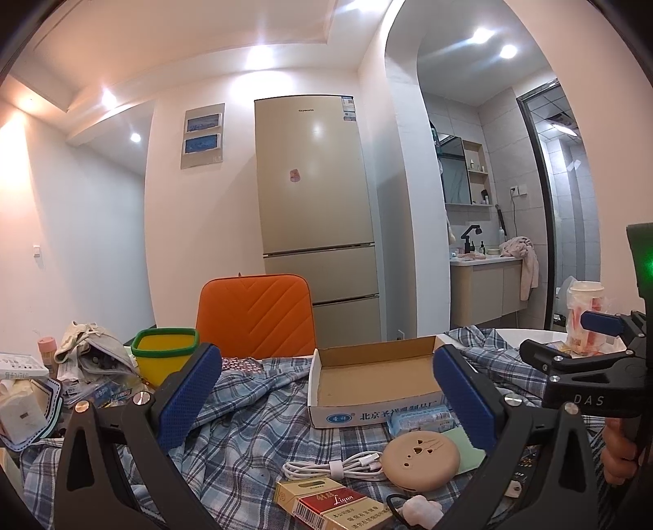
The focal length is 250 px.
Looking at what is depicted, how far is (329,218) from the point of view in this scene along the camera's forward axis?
113.3 cm

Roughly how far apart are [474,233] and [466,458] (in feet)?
6.269

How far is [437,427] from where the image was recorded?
23.1 cm

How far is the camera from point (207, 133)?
4.790 ft

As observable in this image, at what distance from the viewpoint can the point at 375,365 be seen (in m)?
0.446

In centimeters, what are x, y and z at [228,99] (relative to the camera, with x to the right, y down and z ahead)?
(-72.6, -129.8, 145.7)

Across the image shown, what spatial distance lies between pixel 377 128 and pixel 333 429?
1726 mm

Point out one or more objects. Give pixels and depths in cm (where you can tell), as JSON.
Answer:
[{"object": "white cable", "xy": [330, 468]}, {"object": "red cigarette box", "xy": [330, 503]}, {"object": "small pink toy", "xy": [420, 507]}, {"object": "blue tissue pack", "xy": [420, 419], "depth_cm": 24.2}, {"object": "yellow bin", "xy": [162, 355], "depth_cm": 35.3}, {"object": "empty open cardboard box", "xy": [375, 374], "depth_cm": 41.2}]

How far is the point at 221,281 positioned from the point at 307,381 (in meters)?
0.411

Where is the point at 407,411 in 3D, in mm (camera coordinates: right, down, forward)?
(103, 174, 266)

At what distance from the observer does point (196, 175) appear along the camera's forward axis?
148.0cm

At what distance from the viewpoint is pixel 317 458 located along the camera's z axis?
0.228 m

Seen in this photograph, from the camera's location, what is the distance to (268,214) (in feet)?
3.577

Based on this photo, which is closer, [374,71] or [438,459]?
[438,459]

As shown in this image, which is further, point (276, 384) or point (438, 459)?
point (276, 384)

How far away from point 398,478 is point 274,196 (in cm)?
110.7

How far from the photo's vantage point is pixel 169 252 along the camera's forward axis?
149.5cm

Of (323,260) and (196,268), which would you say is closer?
(323,260)
